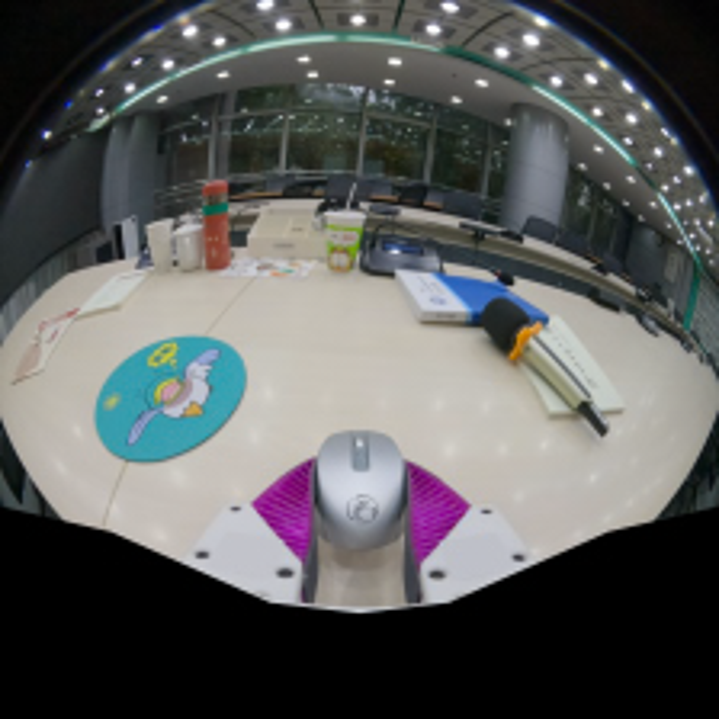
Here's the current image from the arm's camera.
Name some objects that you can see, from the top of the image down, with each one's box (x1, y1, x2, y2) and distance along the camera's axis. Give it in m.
- red bottle: [202, 180, 231, 270]; 0.542 m
- beige storage box: [247, 205, 327, 260]; 0.685 m
- green paper cup: [324, 212, 366, 273]; 0.541 m
- white cup: [144, 218, 173, 273]; 0.534 m
- white cup: [173, 225, 202, 270]; 0.539 m
- black conference phone: [360, 234, 443, 276]; 0.628 m
- white paper sheet: [218, 257, 315, 279]; 0.620 m
- blue and white book: [395, 270, 549, 324]; 0.492 m
- black microphone: [481, 299, 610, 437]; 0.372 m
- round teal mouse pad: [96, 337, 247, 462]; 0.265 m

